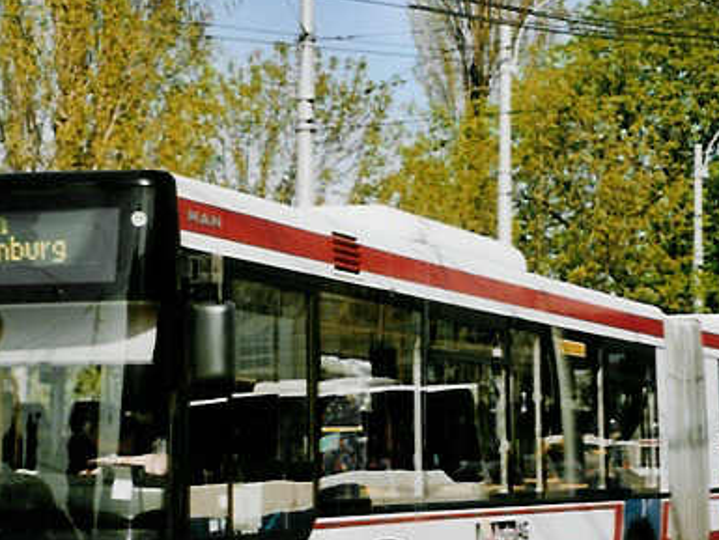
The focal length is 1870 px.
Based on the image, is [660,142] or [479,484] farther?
[660,142]

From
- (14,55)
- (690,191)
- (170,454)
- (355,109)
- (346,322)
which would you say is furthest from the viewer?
(690,191)

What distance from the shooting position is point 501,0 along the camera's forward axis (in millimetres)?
31099

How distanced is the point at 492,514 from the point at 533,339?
160cm

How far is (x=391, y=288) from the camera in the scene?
10.7m

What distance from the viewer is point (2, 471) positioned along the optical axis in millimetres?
8050

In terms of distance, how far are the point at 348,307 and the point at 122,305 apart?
7.51ft

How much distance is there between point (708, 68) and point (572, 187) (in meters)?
8.15

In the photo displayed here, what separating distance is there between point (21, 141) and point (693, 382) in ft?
32.0

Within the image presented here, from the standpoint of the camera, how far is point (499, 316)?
491 inches

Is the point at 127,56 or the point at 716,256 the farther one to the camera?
the point at 716,256

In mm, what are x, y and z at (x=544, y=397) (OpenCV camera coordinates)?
(1296, 891, 13159)

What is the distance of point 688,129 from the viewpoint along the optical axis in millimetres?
41185

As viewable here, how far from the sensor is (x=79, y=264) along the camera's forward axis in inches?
322

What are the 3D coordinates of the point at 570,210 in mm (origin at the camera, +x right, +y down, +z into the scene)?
(3848, -1089, 34299)

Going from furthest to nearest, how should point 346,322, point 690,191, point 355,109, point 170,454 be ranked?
point 690,191
point 355,109
point 346,322
point 170,454

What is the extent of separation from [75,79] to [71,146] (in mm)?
842

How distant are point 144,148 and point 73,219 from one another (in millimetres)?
15383

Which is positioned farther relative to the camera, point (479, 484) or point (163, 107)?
point (163, 107)

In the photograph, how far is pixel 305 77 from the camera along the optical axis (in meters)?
22.5

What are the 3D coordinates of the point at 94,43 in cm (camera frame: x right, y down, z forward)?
(-328, -279, 2314)

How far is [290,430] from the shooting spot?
9.29 m

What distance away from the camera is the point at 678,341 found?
56.0 feet
